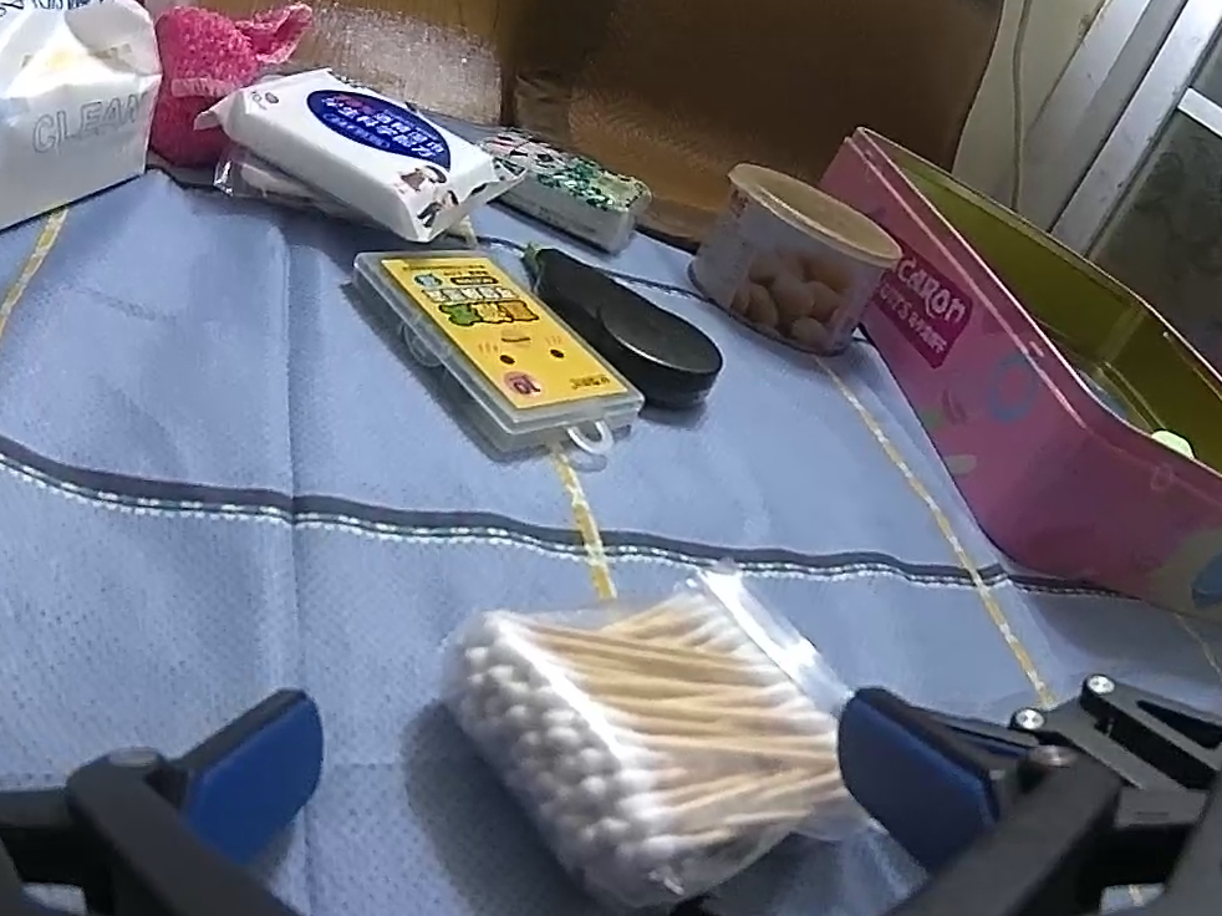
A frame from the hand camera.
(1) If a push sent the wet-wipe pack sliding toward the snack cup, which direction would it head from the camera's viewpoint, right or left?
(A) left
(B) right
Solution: B
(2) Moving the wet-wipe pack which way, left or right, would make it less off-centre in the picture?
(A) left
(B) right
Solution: B
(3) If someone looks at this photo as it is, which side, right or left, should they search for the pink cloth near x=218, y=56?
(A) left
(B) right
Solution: A
